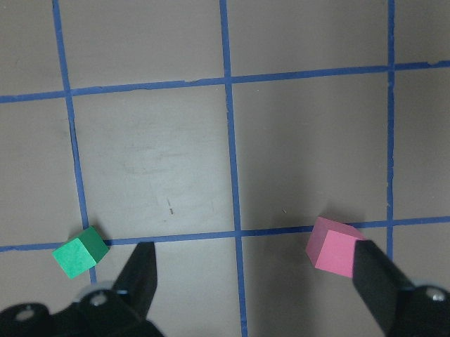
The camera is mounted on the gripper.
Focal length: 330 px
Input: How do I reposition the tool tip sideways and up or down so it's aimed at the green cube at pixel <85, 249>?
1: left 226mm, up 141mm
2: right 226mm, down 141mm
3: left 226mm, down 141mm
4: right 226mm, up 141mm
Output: 3
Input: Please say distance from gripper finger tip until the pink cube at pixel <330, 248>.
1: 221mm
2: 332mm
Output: 2
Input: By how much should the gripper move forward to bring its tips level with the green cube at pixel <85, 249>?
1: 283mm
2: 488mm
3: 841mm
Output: 1
